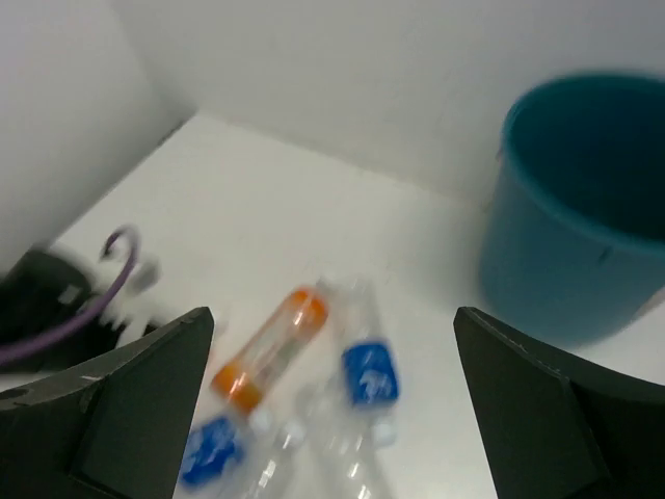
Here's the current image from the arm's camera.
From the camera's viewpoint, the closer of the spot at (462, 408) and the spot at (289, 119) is the spot at (462, 408).
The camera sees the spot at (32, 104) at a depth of 0.736 m.
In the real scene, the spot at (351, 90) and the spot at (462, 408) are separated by 0.499 m, point to point.
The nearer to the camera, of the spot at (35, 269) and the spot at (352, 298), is the spot at (35, 269).
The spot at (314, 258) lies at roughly 0.659 m from the camera.
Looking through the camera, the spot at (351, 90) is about 0.660 m away.
